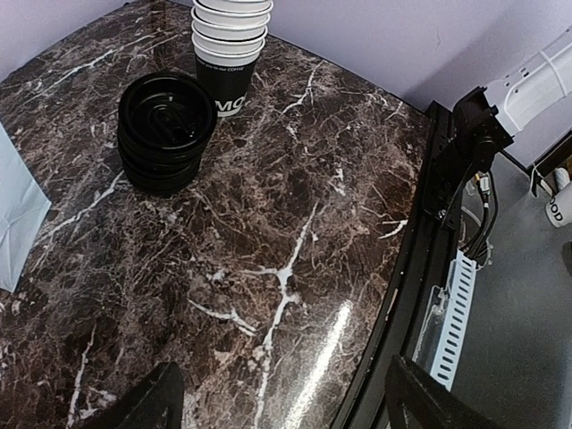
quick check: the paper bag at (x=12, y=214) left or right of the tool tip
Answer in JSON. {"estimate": "left"}
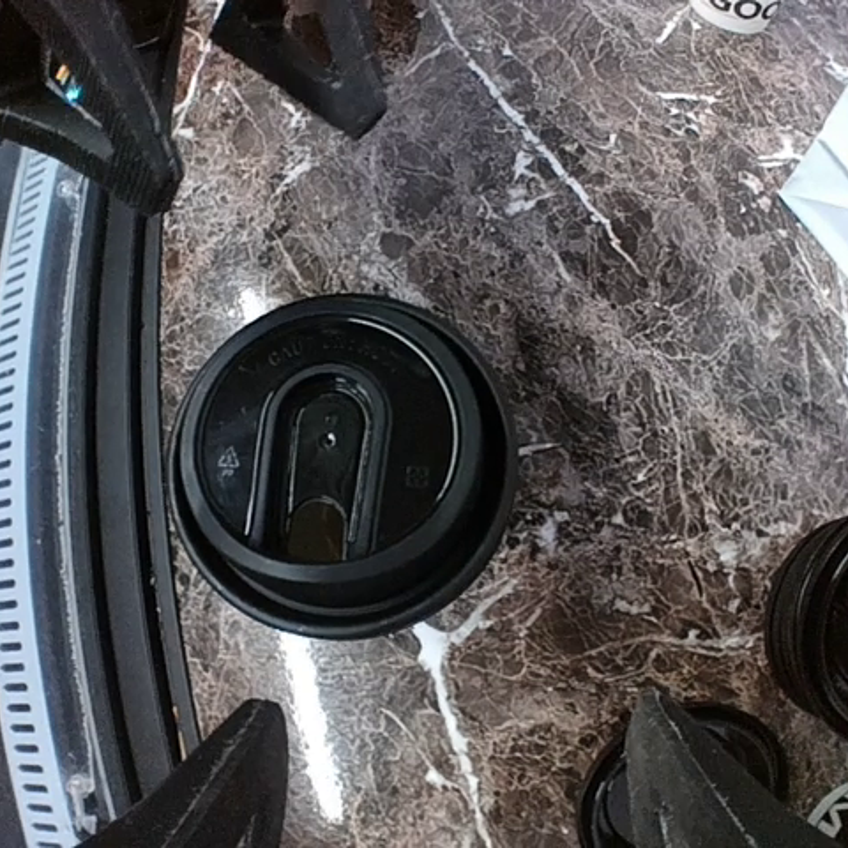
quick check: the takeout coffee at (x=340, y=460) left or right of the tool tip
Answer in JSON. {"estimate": "left"}
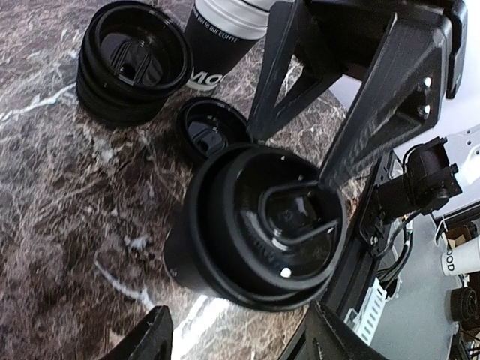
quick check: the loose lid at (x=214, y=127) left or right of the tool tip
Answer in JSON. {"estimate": "left"}
